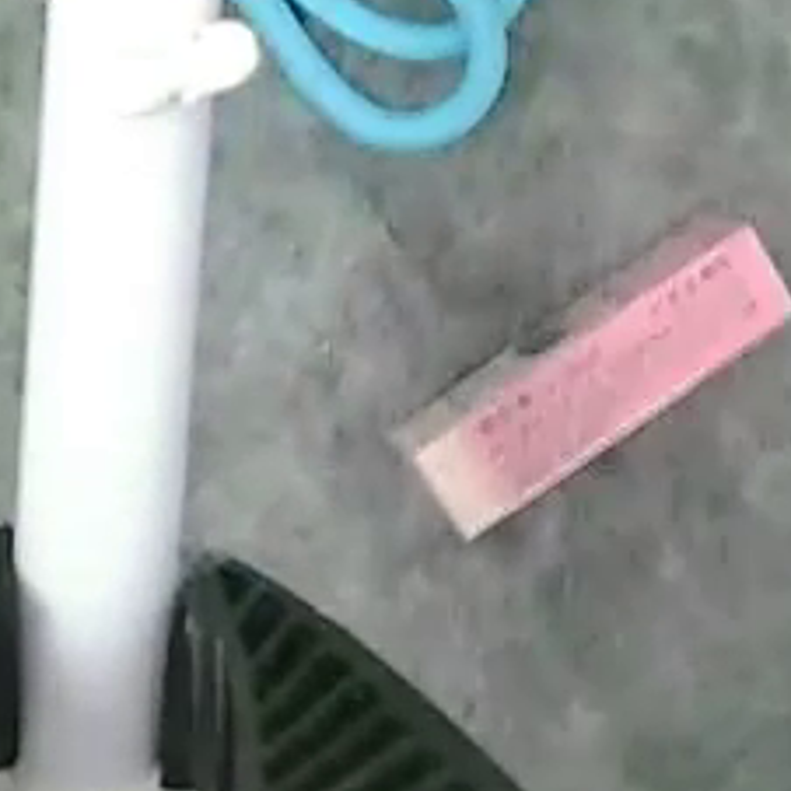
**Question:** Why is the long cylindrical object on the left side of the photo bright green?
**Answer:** The long cylindrical object on the left is white, not bright green.

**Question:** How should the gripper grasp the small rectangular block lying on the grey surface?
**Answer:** Gently, across its narrower sides

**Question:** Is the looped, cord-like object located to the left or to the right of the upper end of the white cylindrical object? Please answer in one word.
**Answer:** Right

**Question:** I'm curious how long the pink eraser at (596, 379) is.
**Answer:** Probably 5.9 centimetres.

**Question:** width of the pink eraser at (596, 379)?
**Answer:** Looks like 1.9 centimetres.

